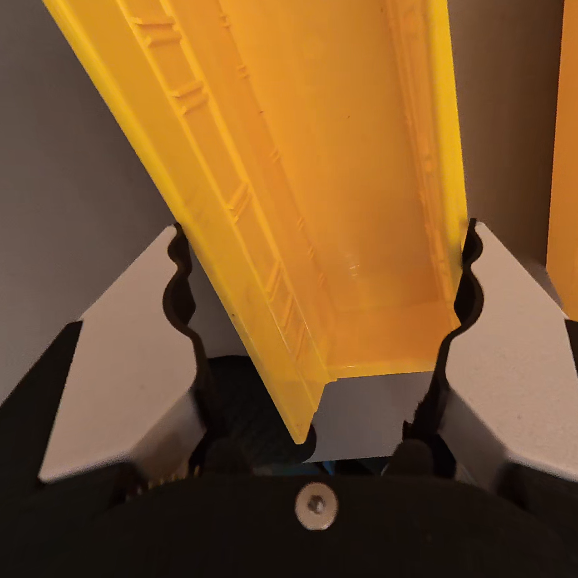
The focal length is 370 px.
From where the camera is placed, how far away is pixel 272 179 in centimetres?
20.0

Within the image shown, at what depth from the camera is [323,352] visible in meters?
0.245

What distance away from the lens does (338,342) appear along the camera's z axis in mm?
257

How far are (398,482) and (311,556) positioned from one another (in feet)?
0.049

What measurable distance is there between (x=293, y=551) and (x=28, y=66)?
0.298 metres

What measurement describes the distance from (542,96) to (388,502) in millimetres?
236

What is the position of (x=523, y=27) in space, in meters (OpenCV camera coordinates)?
(0.125, -0.140, 0.169)

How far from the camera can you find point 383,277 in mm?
251

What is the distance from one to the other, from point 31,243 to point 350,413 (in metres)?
0.341

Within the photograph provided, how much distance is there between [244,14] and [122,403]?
18.2cm

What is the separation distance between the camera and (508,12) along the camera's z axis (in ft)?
0.547

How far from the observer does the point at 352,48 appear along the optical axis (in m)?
0.169

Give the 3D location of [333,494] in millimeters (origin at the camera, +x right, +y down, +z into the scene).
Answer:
(7, 29, 55)

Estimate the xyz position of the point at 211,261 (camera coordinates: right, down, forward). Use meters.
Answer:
(-0.029, -0.012, 0.147)

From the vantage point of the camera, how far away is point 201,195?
14.4cm

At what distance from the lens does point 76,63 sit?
0.740ft

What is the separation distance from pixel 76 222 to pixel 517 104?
326 mm

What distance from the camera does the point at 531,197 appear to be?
0.738 ft
